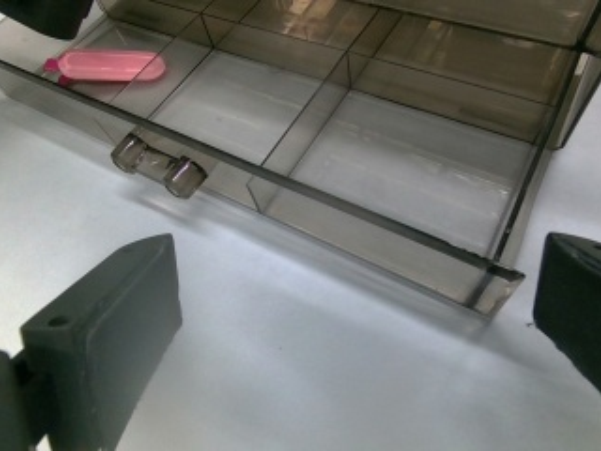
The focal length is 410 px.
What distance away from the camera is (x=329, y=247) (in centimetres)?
13.2

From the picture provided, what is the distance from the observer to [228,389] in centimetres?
11.4

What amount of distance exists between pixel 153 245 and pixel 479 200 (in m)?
0.10

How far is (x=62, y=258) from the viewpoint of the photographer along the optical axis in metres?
0.15

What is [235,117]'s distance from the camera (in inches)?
6.71

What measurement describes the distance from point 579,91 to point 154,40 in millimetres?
188

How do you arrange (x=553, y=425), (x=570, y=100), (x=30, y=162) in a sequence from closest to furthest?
(x=553, y=425) < (x=570, y=100) < (x=30, y=162)

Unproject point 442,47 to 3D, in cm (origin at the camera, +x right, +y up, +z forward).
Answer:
(4.8, 6.1, 13.7)

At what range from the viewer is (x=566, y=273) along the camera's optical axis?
3.03 inches

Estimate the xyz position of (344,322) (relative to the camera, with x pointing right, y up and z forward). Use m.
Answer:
(0.013, -0.028, 0.119)

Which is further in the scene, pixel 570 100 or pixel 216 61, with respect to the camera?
pixel 216 61

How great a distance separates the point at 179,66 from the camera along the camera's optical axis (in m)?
0.19

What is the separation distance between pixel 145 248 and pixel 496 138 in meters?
0.13

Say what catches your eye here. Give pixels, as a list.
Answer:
- pulled-out drawer (297, 121)

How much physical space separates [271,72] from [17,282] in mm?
127

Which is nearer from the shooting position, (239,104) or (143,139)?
(143,139)

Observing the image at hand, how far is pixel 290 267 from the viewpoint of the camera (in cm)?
13.1

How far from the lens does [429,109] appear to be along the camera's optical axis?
6.07 inches
